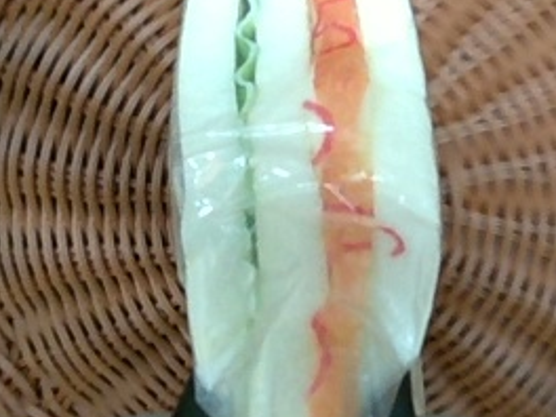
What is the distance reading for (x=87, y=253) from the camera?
0.26 metres

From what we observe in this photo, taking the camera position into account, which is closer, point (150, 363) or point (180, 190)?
point (180, 190)

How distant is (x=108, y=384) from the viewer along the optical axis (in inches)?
10.48

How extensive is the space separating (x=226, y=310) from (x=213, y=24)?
0.186 feet

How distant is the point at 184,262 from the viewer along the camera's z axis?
155 millimetres

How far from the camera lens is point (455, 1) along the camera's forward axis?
22.3 centimetres

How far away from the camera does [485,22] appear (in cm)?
22.3

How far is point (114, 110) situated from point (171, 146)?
9.4cm

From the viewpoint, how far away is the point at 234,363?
0.14 meters

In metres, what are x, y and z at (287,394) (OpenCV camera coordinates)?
(0.002, 0.031, 0.142)

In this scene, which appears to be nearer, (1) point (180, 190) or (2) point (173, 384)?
(1) point (180, 190)

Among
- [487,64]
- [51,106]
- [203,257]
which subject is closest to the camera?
[203,257]

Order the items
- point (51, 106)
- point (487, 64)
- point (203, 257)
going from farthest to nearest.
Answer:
1. point (51, 106)
2. point (487, 64)
3. point (203, 257)

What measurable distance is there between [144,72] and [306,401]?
5.27 inches

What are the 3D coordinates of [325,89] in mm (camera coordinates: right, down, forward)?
(9, -23, 156)

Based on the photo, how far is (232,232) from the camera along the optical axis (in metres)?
0.15

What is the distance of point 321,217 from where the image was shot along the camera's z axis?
0.15 m

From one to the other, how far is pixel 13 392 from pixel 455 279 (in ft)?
0.46

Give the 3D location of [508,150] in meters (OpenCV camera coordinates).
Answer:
(0.067, -0.017, 0.232)

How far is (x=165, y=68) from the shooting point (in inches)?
9.53

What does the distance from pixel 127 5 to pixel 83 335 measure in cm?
10.2

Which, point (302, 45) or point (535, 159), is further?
point (535, 159)

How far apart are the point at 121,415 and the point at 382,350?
14.5cm
